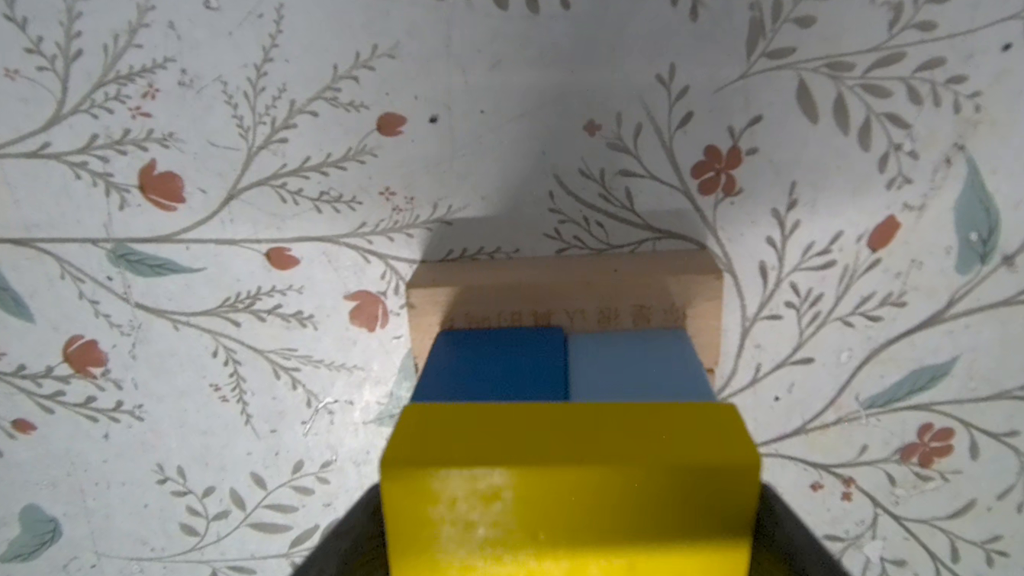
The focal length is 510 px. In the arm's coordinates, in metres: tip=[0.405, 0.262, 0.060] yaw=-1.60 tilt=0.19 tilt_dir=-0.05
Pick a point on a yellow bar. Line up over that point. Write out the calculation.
Yellow bar: at (568, 524)
Where the gripper would land: (567, 510)
Error right in the image ≈ 0.000 m
Error up in the image ≈ 0.008 m, ignoring height (the point only appears below the landing spot because of the viewpoint)
Image right, in the arm's axes = (cos(yaw), sin(yaw)) = (cos(-1.60), sin(-1.60)) = (-0.029, -1.000)
Image up, in the arm's axes = (-sin(yaw), cos(yaw)) = (1.000, -0.029)
Move = error right · image right + error up · image up = 0.000 · (-0.029, -1.000) + 0.008 · (1.000, -0.029) = (0.008, 0.000) m
Goal = tip + move = (0.405, 0.262) + (0.008, 0.000) = (0.413, 0.262) m
Length of the move = √(0.008² + 0.000²) = 0.008 m
Lined up to begin with (within 0.02 m)? 0.008 < 0.02, so yes
